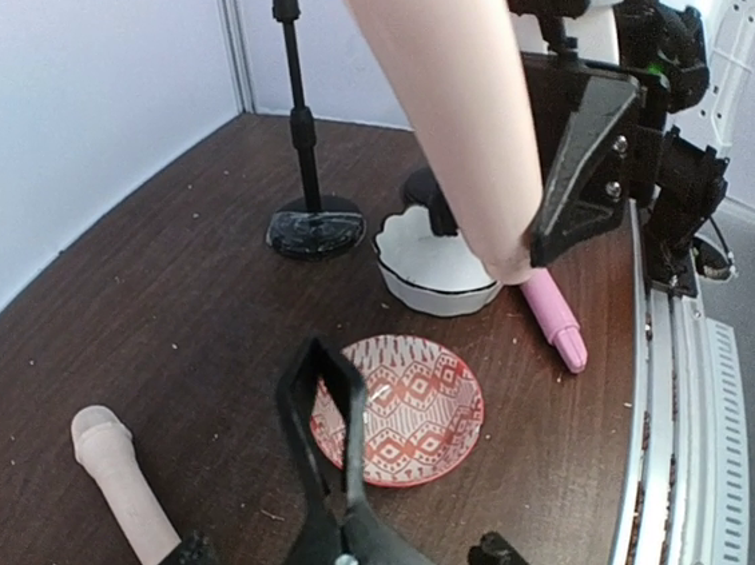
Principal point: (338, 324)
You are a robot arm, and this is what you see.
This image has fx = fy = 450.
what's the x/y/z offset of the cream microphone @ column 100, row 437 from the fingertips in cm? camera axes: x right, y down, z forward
(-18.1, 3.2, 20.8)

